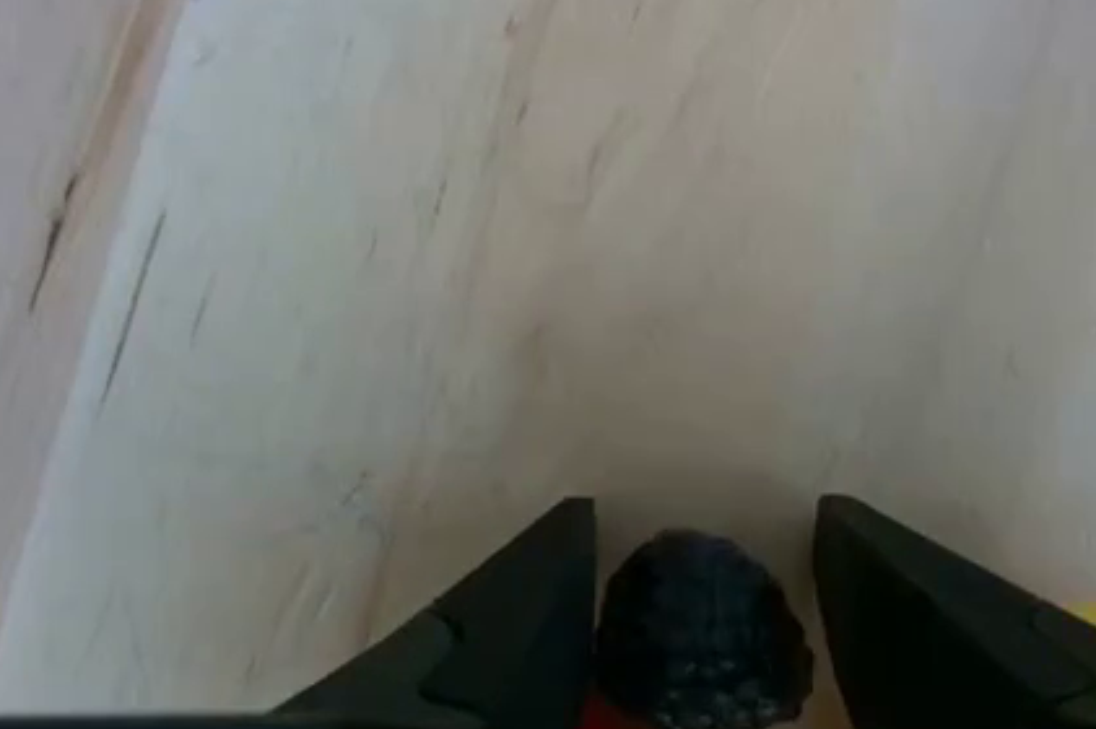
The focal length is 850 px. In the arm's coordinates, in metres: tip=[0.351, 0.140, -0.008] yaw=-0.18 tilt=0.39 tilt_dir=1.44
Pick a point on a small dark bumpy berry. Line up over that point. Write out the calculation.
Small dark bumpy berry: pixel (702, 649)
Where the gripper would land: (722, 544)
Offset right in the image ≈ -0.003 m
Offset up in the image ≈ -0.010 m
Image right, in the arm's axes = (cos(yaw), sin(yaw)) = (cos(-0.18), sin(-0.18)) = (0.984, -0.179)
Image up, in the arm's axes = (-sin(yaw), cos(yaw)) = (0.179, 0.984)
Move = offset right × image right + offset up × image up = -0.003 × (0.984, -0.179) + (-0.010) × (0.179, 0.984) = (-0.005, -0.009) m
Goal = tip + move = (0.351, 0.140) + (-0.005, -0.009) = (0.346, 0.131) m
Length of the move = √((-0.005)² + (-0.009)²) = 0.010 m
Already lined up (within 0.02 m)? 0.010 < 0.02, so yes
